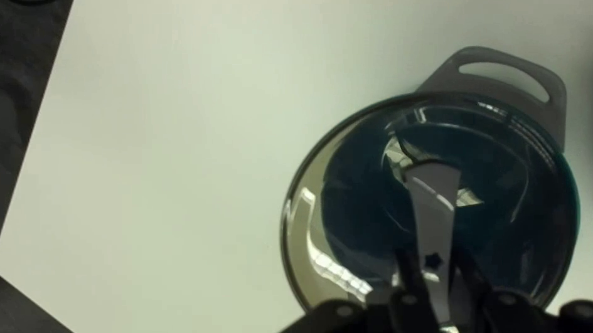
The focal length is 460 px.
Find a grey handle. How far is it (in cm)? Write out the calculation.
Pixel: (447, 80)
Endpoints: (443, 63), (565, 114)
Size in the image = sqrt((565 - 443)**2 + (114 - 63)**2) = 132 px
True size ~ 5.3 cm
Distance = focal length * true size / size in the image = 460 * 5.3 / 132 = 18.5 cm
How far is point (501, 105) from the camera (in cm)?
17.8
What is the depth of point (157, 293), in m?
0.396
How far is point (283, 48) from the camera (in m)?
0.280
